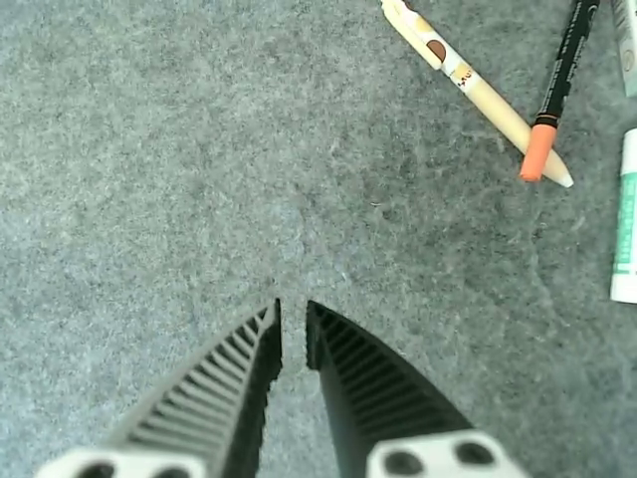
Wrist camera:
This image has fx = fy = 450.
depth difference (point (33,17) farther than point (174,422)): 19.1 centimeters.
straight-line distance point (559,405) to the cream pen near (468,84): 16.5 centimeters.
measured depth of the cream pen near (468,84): 22.7 centimeters.
